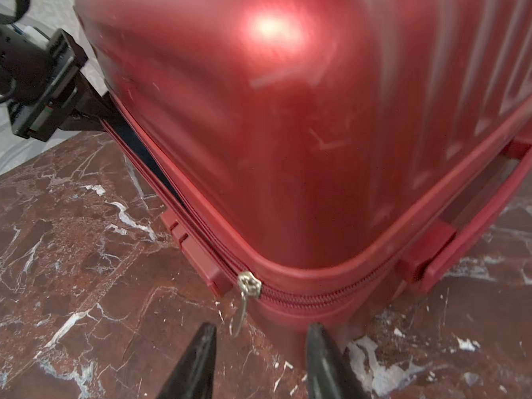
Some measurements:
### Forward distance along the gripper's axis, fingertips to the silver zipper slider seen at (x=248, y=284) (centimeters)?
Around 4 centimeters

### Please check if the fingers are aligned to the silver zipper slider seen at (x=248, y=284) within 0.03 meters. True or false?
True

